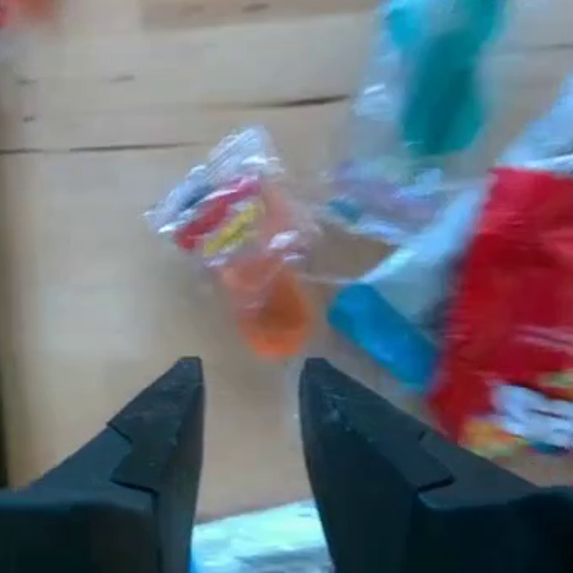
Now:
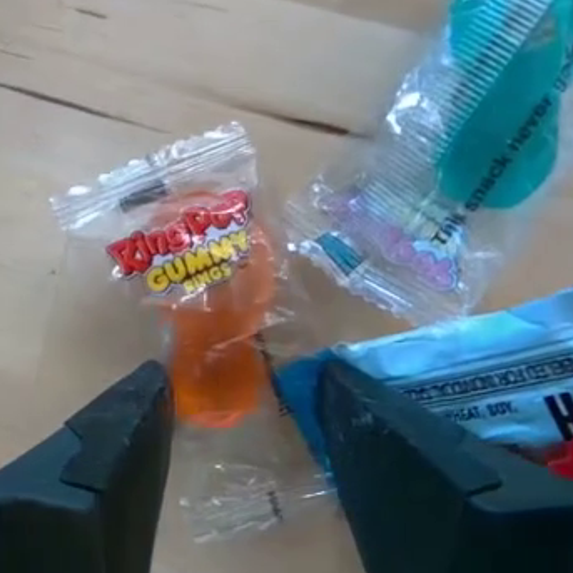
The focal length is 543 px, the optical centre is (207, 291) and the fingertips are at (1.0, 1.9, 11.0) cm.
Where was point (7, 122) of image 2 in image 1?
[86, 175]
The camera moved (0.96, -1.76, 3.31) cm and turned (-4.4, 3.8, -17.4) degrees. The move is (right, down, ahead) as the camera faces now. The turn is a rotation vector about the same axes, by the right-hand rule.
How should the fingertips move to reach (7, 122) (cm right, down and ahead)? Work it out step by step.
Same point in image 1: (86, 175)
Lens distortion: small
Without the rotation = (86, 175) rotated by (4.4, -3.8, 17.4) degrees = (93, 91)
Disparity in x = 93 - 7 = 86 px
Pixels from centre = 93 - 207 = -114 px
Depth = (focal length × move right - pixels from centre × move ahead) / disparity = (543 × 0.96 - (-114) × 3.31) / 86 = (521.28 - (-377.34)) / 86 = 898.62 / 86 = 10.4 cm
Right of the camera = (x - centre x) × depth / focal length = (7 - 207) × 10.4 / 543 = -3.8 cm
Down from the camera = (y - centre y) × depth / focal length = (122 - 291) × 10.4 / 543 = -3.2 cm
Offset = (right, down, depth) - fingertips = (-3.8, -3.2, 10.4) - (1.0, 1.9, 11.0) = (-4.8, -5.1, -0.6) cm
If I closed now, would that point be between the fingertips? no
